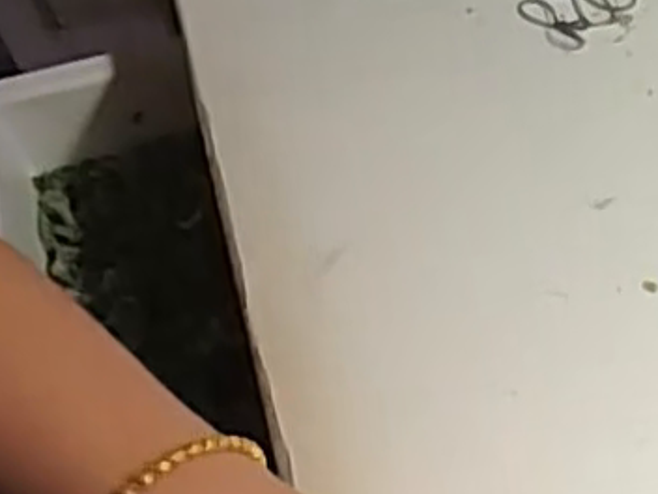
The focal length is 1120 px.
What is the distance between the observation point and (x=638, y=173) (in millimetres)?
354

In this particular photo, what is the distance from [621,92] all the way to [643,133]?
0.02 m

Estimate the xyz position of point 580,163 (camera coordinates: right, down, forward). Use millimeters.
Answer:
(81, -27, 357)

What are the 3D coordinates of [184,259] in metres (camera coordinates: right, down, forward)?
(-0.057, 0.006, 0.476)

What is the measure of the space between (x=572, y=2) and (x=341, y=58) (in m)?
0.08

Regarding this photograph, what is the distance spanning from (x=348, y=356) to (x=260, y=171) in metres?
0.08

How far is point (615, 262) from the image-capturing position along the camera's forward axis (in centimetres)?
33.9

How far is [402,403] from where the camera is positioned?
32.3cm

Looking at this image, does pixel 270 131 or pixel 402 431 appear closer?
pixel 402 431

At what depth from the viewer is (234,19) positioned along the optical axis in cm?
41.5

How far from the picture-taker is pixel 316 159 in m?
0.38

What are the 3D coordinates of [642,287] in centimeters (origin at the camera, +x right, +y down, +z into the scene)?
(9.5, 1.2, 33.3)

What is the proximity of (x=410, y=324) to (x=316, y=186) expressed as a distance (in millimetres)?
62

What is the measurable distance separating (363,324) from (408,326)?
0.53 inches

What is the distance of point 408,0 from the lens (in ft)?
1.35

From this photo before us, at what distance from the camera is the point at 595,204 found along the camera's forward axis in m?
0.35

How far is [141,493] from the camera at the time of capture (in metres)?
0.26

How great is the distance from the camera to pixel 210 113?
1.277 feet

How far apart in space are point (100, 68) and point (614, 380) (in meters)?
0.26
